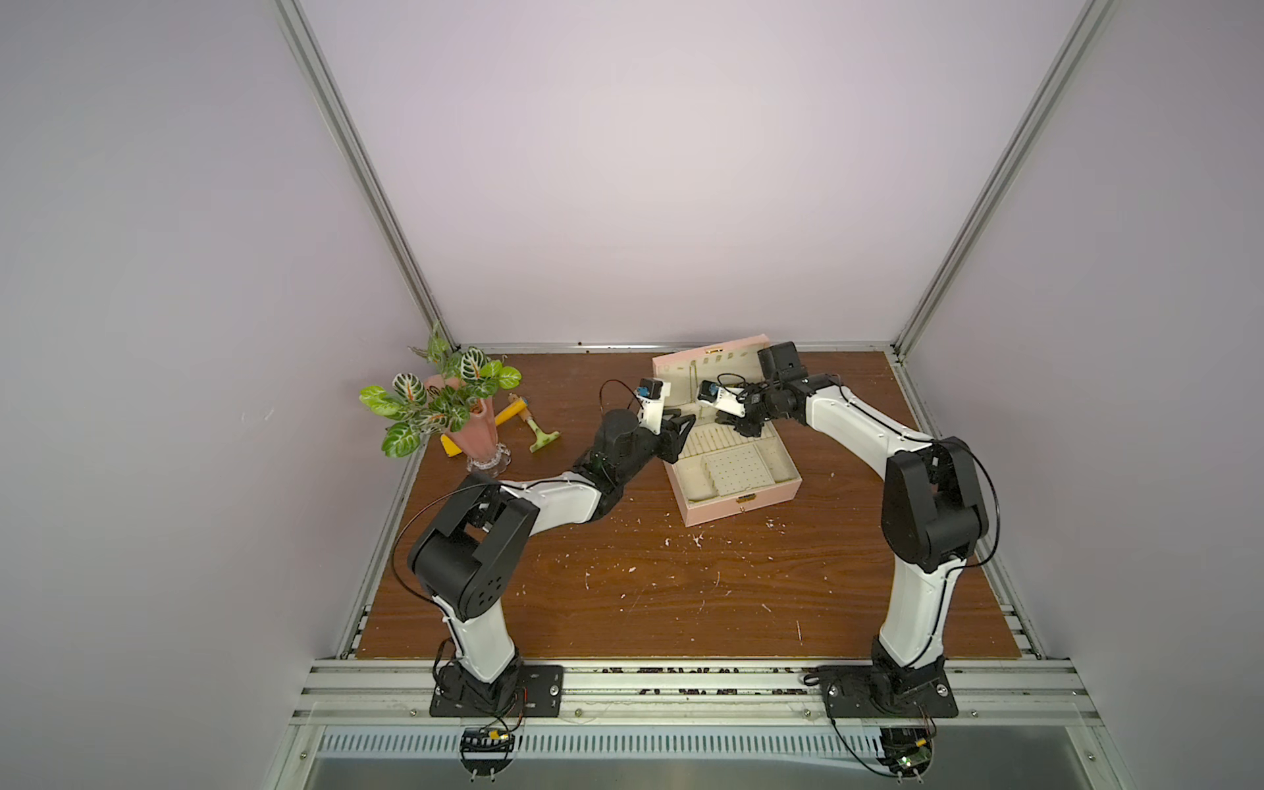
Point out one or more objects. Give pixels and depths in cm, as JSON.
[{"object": "yellow green toy rake", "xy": [542, 437], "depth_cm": 106.6}, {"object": "aluminium mounting rail", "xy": [764, 698], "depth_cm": 75.4}, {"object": "potted plant pink vase", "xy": [454, 397], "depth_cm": 87.1}]
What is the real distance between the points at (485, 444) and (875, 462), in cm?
69.2
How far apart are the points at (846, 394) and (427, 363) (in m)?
0.69
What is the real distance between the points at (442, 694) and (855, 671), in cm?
65.6
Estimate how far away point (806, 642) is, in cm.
79.7
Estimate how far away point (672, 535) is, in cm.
91.9
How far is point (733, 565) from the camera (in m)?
0.88
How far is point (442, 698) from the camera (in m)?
0.75
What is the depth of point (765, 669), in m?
0.78
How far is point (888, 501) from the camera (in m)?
0.55
